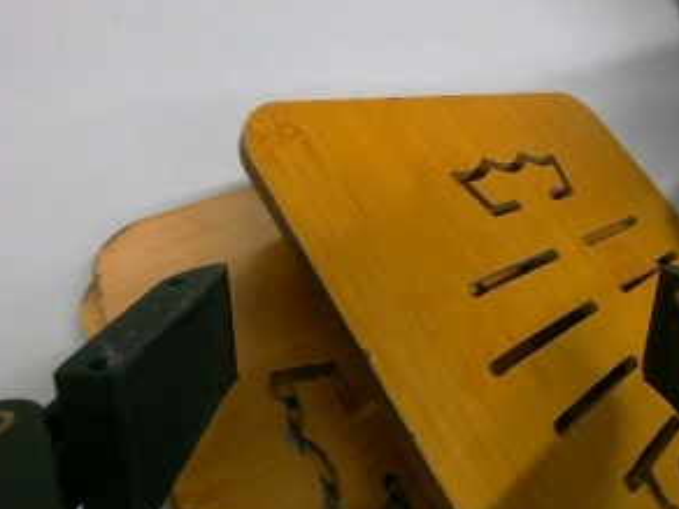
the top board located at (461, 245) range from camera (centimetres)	10.7
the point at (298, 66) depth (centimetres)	17.0
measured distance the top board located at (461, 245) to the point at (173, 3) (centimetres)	13.3
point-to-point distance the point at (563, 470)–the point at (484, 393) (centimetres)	1.9
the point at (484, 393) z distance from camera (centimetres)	8.8
